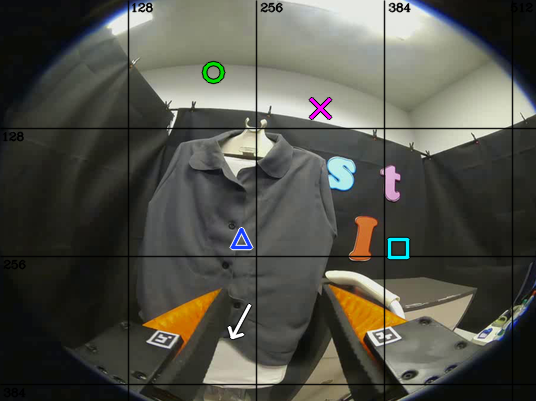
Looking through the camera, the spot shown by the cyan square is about 104 cm away.
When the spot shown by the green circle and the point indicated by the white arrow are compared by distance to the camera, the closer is the point indicated by the white arrow.
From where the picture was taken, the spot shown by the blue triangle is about 40 cm away.
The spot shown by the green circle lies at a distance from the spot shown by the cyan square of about 278 cm.
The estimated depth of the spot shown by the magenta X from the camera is 183 cm.
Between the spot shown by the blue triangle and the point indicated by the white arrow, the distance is 28 cm.
